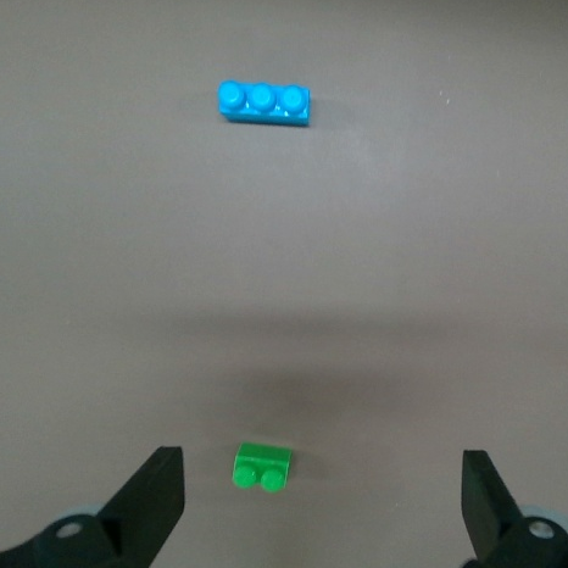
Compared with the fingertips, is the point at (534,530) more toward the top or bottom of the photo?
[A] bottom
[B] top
A

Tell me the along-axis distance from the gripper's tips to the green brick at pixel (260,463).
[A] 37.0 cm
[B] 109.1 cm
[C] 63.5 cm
A

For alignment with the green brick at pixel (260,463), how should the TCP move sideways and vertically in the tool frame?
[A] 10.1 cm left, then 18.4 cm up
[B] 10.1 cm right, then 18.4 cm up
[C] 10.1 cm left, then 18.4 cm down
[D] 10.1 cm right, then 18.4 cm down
C

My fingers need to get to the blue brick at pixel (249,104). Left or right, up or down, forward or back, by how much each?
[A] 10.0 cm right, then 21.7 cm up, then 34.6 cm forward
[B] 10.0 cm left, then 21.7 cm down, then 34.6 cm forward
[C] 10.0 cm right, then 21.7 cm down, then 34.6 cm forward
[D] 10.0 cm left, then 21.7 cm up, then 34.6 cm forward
D

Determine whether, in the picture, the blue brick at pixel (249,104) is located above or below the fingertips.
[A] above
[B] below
A

